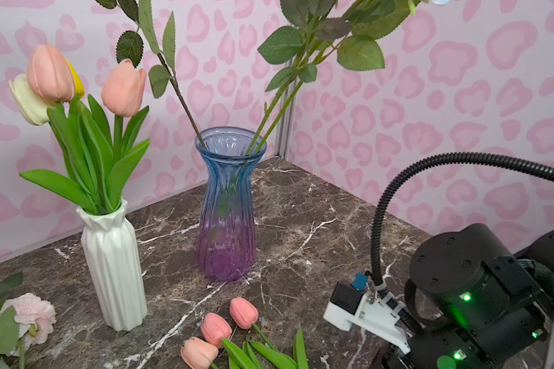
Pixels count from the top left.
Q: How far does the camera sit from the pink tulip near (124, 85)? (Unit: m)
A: 0.264 m
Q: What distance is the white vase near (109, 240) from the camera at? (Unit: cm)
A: 35.1 cm
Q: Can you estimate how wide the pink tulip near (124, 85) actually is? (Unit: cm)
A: 3.2 cm
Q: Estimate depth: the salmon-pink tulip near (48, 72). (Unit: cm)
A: 26.2 cm
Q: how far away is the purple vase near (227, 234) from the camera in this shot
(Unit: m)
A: 0.474 m
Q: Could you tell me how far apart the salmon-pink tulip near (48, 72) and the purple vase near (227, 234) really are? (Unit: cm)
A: 28.5 cm
